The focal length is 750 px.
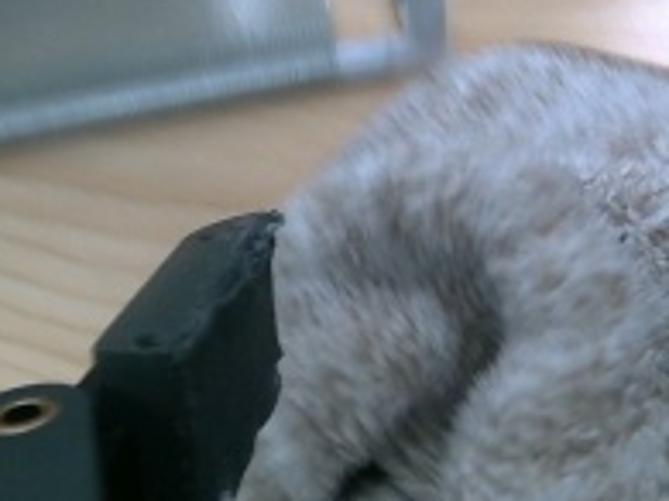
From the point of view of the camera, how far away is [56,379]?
0.18m

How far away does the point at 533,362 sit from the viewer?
9.6cm

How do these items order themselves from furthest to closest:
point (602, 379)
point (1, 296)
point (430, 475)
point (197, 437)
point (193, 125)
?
point (193, 125)
point (1, 296)
point (430, 475)
point (602, 379)
point (197, 437)

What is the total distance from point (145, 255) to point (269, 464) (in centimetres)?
8.8

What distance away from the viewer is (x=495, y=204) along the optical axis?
4.51 inches

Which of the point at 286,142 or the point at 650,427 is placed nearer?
the point at 650,427

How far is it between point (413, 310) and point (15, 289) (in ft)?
0.38

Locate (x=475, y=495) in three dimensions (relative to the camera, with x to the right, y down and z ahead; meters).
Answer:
(0.018, 0.030, 0.092)

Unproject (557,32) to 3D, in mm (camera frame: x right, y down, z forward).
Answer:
(69, -68, 223)

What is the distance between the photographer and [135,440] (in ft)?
0.23

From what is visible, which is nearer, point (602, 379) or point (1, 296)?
point (602, 379)

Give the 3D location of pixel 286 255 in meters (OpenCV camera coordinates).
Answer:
(-0.008, 0.001, 0.141)

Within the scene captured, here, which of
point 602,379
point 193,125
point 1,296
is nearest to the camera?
point 602,379

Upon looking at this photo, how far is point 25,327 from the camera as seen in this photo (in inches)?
7.38

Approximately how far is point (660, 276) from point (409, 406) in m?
0.04

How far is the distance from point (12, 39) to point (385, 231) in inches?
7.60

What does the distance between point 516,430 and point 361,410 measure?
3.3 centimetres

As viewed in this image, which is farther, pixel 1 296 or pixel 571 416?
pixel 1 296

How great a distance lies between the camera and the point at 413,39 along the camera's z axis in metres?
0.23

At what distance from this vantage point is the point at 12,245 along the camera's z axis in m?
0.20

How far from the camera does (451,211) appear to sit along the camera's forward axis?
11.9cm

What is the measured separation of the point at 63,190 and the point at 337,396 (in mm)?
126

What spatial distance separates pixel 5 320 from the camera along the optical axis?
0.623 ft
